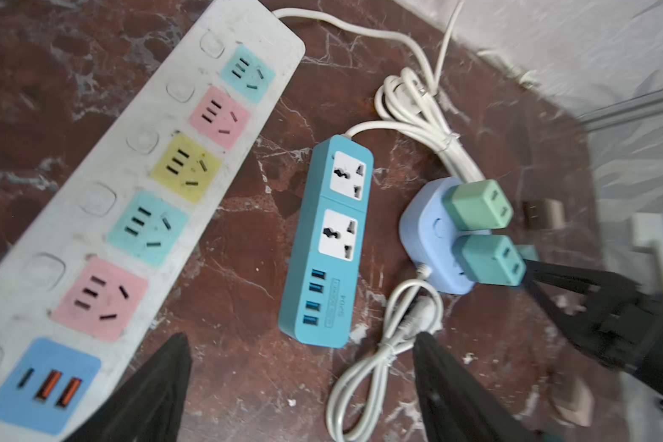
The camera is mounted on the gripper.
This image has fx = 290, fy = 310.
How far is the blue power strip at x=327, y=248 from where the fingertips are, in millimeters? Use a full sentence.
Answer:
The distance from the fingertips to the blue power strip at x=327, y=248 is 136 millimeters.
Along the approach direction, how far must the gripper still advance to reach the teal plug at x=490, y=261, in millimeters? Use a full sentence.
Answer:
Measured along the approach axis, the fingertips are short of the teal plug at x=490, y=261 by 142 millimeters.
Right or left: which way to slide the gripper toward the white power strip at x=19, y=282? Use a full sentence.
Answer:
To center on the white power strip at x=19, y=282, the arm must translate left.
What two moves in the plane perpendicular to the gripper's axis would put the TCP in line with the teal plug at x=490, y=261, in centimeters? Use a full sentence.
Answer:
The alignment correction needed for the teal plug at x=490, y=261 in the tool frame is 17.6 centimeters to the right and 8.6 centimeters down.
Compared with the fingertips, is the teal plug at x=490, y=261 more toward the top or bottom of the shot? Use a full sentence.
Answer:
The teal plug at x=490, y=261 is nearer the top of the shot than the fingertips.
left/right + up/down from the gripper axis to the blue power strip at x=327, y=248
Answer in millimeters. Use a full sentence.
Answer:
To center the blue power strip at x=327, y=248 on the tool axis, the gripper moves 22 millimeters to the right and 56 millimeters down.
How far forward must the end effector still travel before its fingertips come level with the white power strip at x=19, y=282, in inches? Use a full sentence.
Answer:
The remaining forward travel before the fingers are even with the white power strip at x=19, y=282 is 1.9 inches.
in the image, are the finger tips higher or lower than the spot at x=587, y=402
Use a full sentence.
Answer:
The finger tips are higher in the image.
